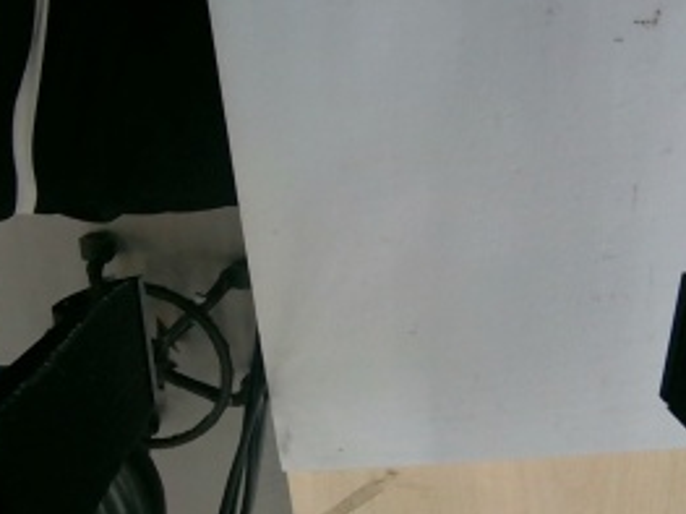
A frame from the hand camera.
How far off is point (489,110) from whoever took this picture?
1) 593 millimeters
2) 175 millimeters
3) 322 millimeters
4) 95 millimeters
3
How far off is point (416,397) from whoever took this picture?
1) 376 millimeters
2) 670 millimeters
1
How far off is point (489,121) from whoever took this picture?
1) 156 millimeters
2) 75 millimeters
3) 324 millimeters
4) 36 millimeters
3
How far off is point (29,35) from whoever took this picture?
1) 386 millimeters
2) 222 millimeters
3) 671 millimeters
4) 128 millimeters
1
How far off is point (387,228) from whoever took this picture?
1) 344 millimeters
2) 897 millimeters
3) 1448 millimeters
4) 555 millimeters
1
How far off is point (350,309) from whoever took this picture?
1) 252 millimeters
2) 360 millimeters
2
